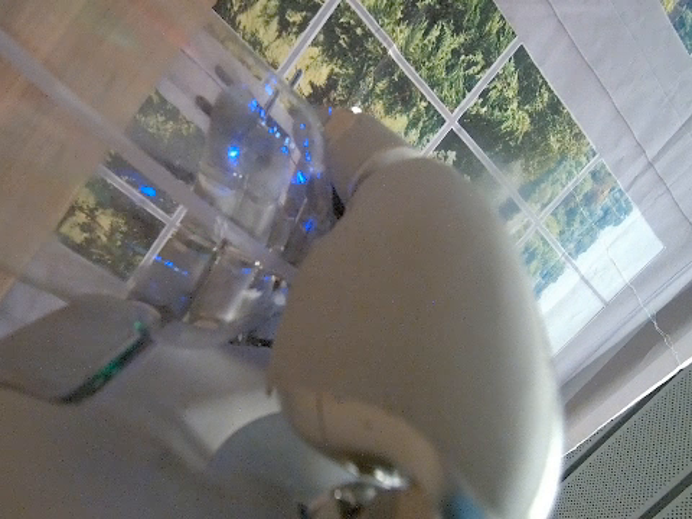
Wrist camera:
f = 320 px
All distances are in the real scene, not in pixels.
Straight-line distance, pixel 617,202 to pixel 580,431: 375mm.
Measured from the camera, pixel 398,36 is 402mm away.
The photo places pixel 642,219 at a depth of 537mm.
